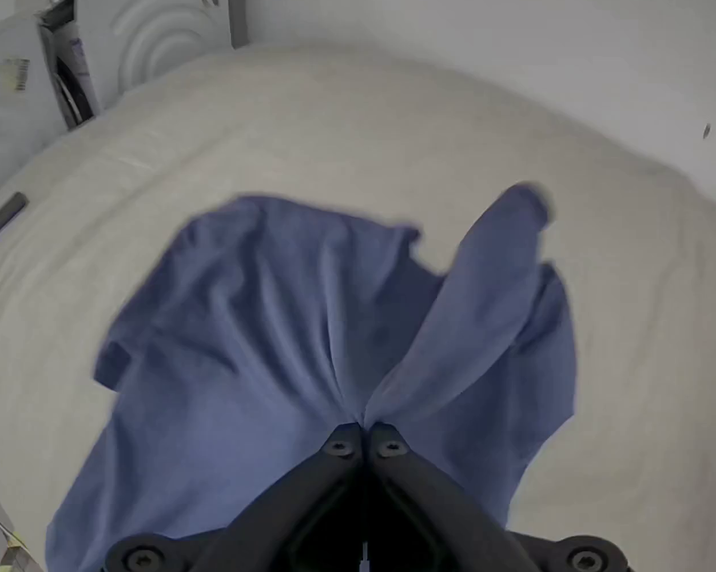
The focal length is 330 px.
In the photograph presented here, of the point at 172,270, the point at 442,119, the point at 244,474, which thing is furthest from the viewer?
the point at 442,119

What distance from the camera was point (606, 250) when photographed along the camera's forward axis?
346 mm

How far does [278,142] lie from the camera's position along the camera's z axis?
0.416 metres

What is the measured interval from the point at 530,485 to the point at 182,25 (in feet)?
4.043

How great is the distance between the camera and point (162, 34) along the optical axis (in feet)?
2.069

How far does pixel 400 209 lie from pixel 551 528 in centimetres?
32.6

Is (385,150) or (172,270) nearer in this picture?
(172,270)

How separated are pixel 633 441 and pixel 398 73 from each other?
86.8 cm

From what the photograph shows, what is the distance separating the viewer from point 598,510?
0.540ft

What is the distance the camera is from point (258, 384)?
20.2cm

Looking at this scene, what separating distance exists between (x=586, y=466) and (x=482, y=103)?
73.4cm

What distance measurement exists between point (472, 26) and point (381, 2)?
0.938 feet

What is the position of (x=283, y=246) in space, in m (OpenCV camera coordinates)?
(-0.066, -0.035, 0.279)

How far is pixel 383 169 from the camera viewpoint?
38.9cm

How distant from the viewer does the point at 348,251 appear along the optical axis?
28.0 centimetres

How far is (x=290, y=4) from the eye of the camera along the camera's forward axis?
0.821m

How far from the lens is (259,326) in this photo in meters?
0.228

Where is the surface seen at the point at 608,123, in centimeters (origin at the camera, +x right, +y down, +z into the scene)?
(72.6, -47.6, 68.0)

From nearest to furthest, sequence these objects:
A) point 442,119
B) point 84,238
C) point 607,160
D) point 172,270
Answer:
point 172,270
point 84,238
point 442,119
point 607,160

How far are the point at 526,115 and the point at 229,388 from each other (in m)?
0.833

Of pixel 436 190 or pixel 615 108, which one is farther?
pixel 615 108

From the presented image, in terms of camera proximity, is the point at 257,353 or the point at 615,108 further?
the point at 615,108

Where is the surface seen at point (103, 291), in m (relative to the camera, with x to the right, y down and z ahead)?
(-0.243, 0.005, 0.249)
